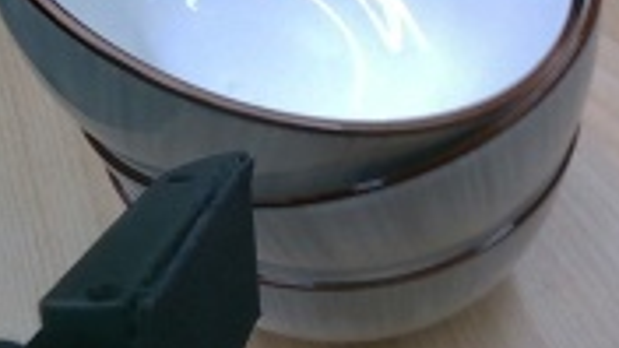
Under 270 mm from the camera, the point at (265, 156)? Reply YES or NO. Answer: YES.
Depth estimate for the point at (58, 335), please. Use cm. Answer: 7.1 cm.
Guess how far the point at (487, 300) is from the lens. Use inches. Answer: 8.5 in.
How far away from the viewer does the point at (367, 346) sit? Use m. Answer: 0.213 m.
